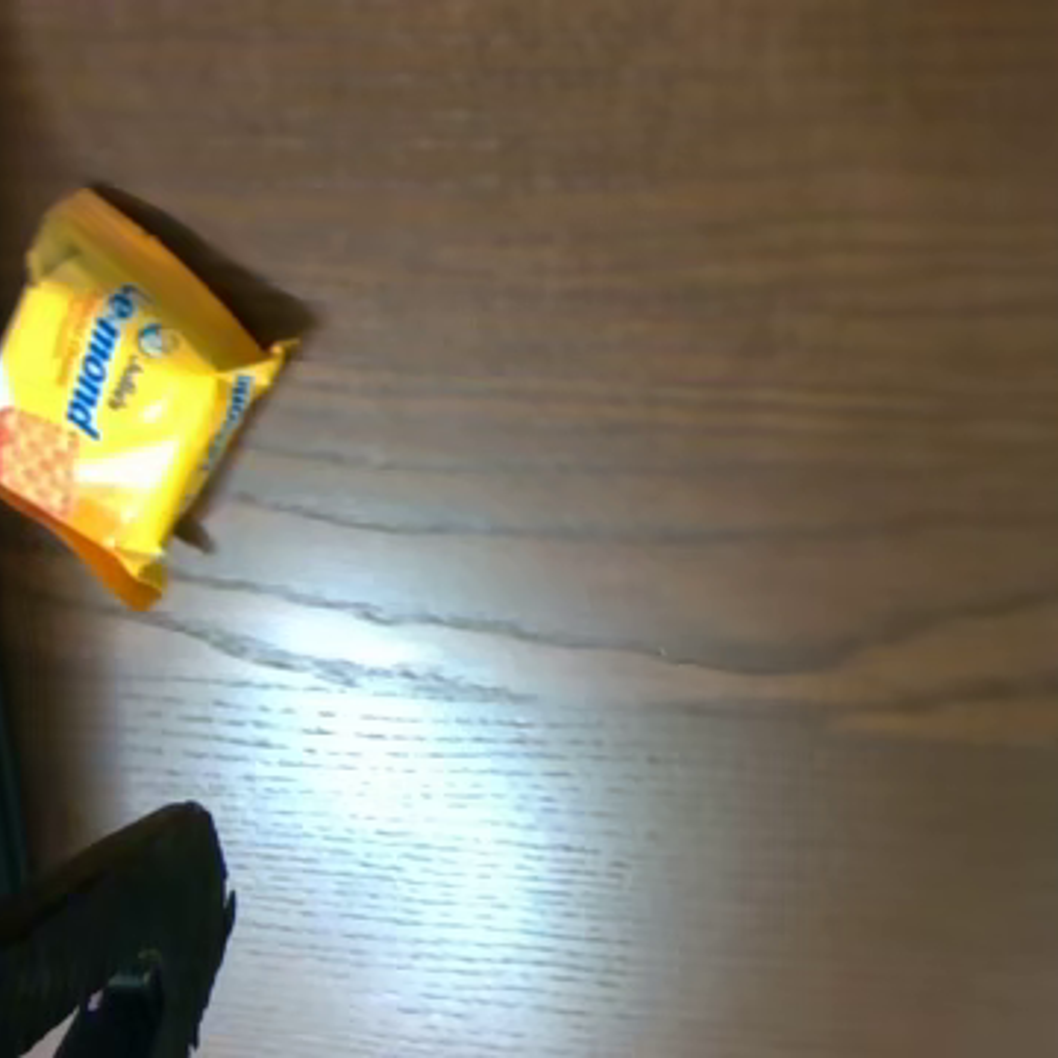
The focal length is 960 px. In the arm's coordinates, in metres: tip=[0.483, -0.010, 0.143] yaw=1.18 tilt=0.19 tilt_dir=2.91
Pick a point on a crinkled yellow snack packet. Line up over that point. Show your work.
Crinkled yellow snack packet: pixel (133, 371)
Going straight down, the gripper lands at: (691, 518)
Offset right in the image ≈ -0.126 m
Offset up in the image ≈ 0.037 m
Image right, in the arm's axes = (cos(yaw), sin(yaw)) = (cos(1.18), sin(1.18)) = (0.381, 0.925)
Image up, in the arm's axes = (-sin(yaw), cos(yaw)) = (-0.925, 0.381)
Move = offset right * image right + offset up * image up = -0.126 * (0.381, 0.925) + 0.037 * (-0.925, 0.381) = (-0.082, -0.102) m
Target = tip + move = (0.483, -0.010) + (-0.082, -0.102) = (0.401, -0.112) m
Length of the move = sqrt((-0.082)^2 + (-0.102)^2) = 0.131 m
Lined up before the move (within 0.02 m)? 0.131 >= 0.02, so no
